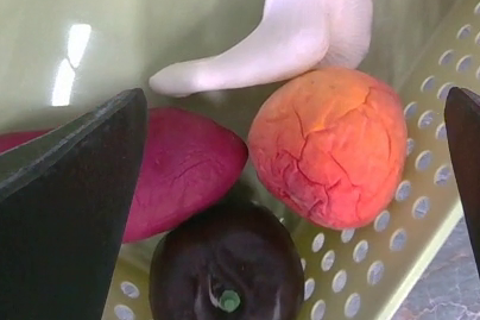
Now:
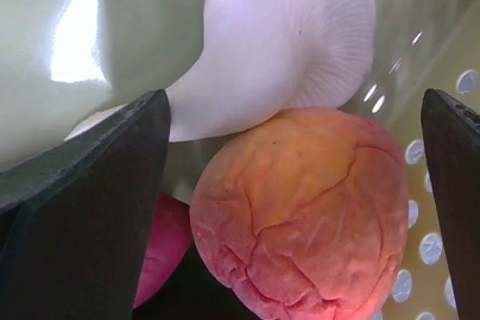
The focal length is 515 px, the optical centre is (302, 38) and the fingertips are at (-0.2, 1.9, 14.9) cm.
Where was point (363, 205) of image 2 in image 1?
[376, 121]
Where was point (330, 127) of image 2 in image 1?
[350, 75]
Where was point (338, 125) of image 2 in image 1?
[355, 75]
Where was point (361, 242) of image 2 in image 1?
[376, 145]
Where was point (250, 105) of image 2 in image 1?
[295, 59]
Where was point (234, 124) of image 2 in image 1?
[281, 74]
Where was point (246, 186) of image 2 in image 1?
[296, 108]
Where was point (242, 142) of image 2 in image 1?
[289, 85]
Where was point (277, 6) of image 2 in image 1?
out of view
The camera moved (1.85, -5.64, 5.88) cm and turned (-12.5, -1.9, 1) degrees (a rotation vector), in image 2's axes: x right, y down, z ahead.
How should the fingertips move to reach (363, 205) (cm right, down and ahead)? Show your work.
Same point in image 1: (376, 121)
Lens distortion: small
With the camera's turn undone = (376, 121) rotated by (12.5, 1.9, -1) degrees = (393, 7)
Shift in y = 7 - 205 = -198 px
Pixels from centre = 7 - 38 = -31 px
Depth = (focal length * move down - pixels from centre * move ahead) / shift = (515 * (-5.64) - (-31) * 5.88) / (-198) = (-2904.6 - (-182.28)) / (-198) = -2722.32 / (-198) = 13.7 cm
Right of the camera = (x - centre x) * depth / focal length = (363 - 302) * 13.7 / 515 = 1.6 cm
Down from the camera = (y - centre y) * depth / focal length = (205 - 38) * 13.7 / 515 = 4.4 cm
Offset = (right, down, depth) - fingertips = (1.6, 4.4, 13.7) - (-0.2, 1.9, 14.9) = (1.8, 2.5, -1.2) cm
Would the fingertips close on that exact spot? maybe
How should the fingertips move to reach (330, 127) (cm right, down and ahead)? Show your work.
Same point in image 1: (350, 75)
Lens distortion: small
With the camera's turn undone = (350, 75) rotated by (12.5, 1.9, -1) degrees = (367, -39)
Shift in y = -39 - 127 = -166 px
Pixels from centre = -39 - 38 = -77 px
Depth = (focal length * move down - pixels from centre * move ahead) / shift = (515 * (-5.64) - (-77) * 5.88) / (-166) = (-2904.6 - (-452.76)) / (-166) = -2451.84 / (-166) = 14.8 cm
Right of the camera = (x - centre x) * depth / focal length = (330 - 302) * 14.8 / 515 = 0.8 cm
Down from the camera = (y - centre y) * depth / focal length = (127 - 38) * 14.8 / 515 = 2.6 cm
Offset = (right, down, depth) - fingertips = (0.8, 2.6, 14.8) - (-0.2, 1.9, 14.9) = (1.0, 0.7, -0.1) cm
Would the fingertips close on that exact spot? yes
